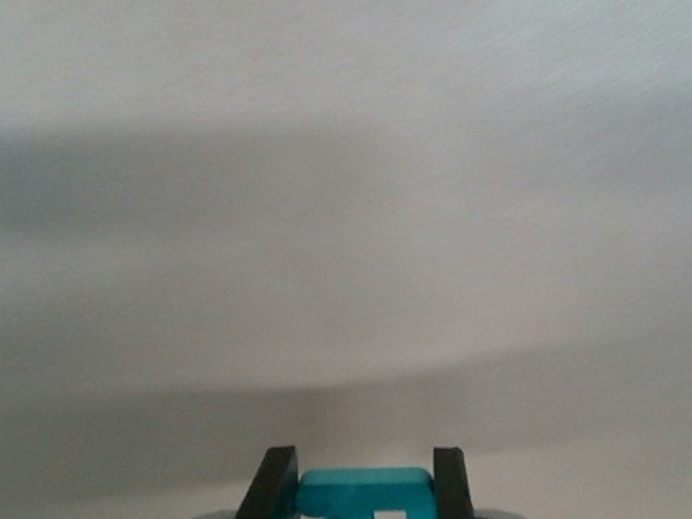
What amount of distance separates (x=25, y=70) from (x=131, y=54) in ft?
0.096

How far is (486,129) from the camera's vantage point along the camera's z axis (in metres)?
0.191

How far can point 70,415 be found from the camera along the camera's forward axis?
208mm

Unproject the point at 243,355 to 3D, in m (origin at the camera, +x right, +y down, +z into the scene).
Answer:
(-0.032, 0.031, 0.205)

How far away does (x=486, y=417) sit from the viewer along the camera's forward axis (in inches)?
8.41

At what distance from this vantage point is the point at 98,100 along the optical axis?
18.6 cm

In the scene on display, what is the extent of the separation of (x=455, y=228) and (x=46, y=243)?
0.123 metres

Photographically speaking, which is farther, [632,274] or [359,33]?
[632,274]

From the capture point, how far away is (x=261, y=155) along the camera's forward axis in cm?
19.1

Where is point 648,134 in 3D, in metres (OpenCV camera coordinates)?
(0.097, -0.040, 0.192)

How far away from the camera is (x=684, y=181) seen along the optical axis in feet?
0.644

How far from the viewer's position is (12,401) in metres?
0.207

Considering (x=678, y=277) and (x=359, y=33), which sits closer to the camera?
(x=359, y=33)

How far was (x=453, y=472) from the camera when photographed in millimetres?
139

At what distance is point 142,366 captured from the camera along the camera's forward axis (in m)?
0.205

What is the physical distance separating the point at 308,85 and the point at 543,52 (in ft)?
0.235

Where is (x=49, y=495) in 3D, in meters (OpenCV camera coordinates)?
(-0.096, 0.077, 0.215)

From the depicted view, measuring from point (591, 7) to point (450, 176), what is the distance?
67 mm

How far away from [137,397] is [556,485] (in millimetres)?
147

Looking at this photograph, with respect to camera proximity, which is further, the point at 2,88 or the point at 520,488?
the point at 520,488
